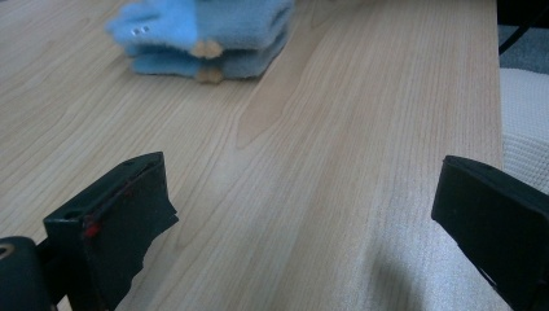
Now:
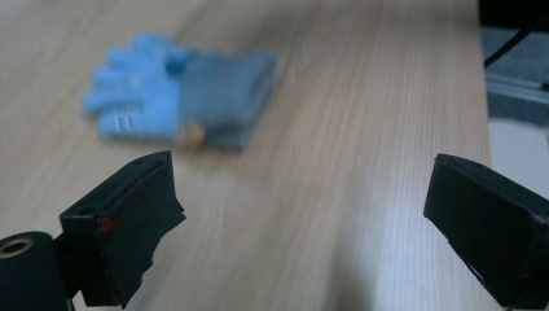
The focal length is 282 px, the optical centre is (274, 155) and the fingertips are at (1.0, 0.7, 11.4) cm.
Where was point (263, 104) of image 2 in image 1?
[280, 36]
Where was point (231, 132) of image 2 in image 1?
[248, 56]
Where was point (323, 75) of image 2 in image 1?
[335, 26]
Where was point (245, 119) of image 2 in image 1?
[264, 43]
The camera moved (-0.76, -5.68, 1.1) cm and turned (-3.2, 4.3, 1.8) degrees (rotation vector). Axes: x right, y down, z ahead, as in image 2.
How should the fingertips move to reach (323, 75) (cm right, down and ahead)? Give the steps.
Match in image 1: (335, 26)
Lens distortion: small
Without the rotation = (335, 26) rotated by (3.2, -4.3, -1.8) degrees = (310, 7)
Parallax in y = 7 − 75 = -68 px
Pixels from centre = 7 − 155 = -148 px
Depth = (focal length × move down − pixels from centre × move ahead) ÷ parallax = (282 × (-5.68) − (-148) × 1.1) ÷ (-68) = (-1601.76 − (-162.8)) ÷ (-68) = -1438.96 ÷ (-68) = 21.2 cm
Right of the camera = (x − centre x) × depth ÷ focal length = (323 − 274) × 21.2 ÷ 282 = 3.7 cm
Down from the camera = (y − centre y) × depth ÷ focal length = (75 − 155) × 21.2 ÷ 282 = -6.0 cm
Offset = (right, down, depth) − fingertips = (3.7, -6.0, 21.2) − (1.0, 0.7, 11.4) = (2.7, -6.7, 9.8) cm
Between the fingers? no
